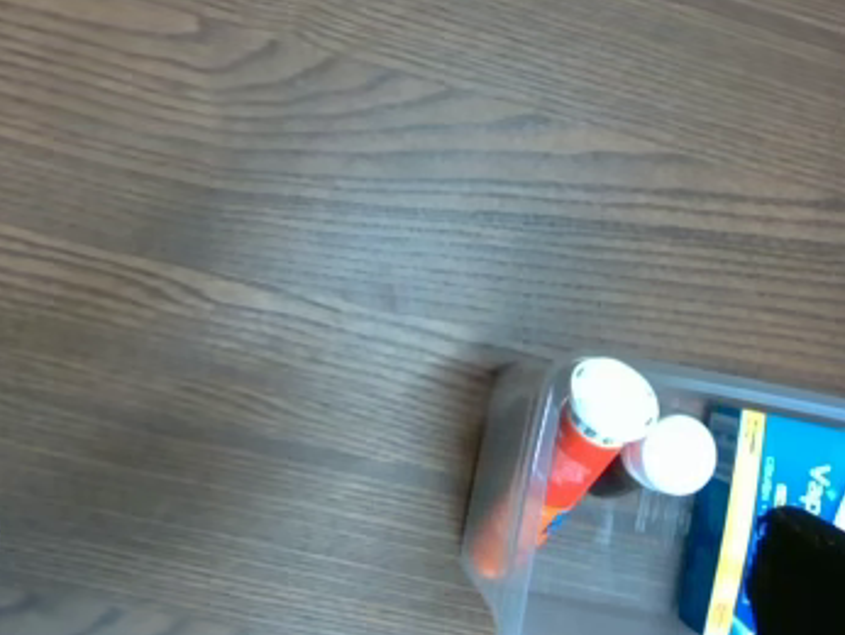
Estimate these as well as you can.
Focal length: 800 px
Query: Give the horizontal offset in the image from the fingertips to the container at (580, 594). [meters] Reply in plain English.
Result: The left/right gap between the gripper fingers and the container at (580, 594) measures 0.107 m to the right.
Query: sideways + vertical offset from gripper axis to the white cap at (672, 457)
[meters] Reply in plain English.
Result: To center the white cap at (672, 457) on the tool axis, the gripper moves 0.113 m to the right and 0.126 m down.
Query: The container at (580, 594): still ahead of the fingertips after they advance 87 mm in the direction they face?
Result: Yes.
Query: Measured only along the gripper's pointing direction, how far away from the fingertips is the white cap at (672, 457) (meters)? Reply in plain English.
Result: Along the tool axis, the white cap at (672, 457) sits beyond the tool tip by 0.160 m.
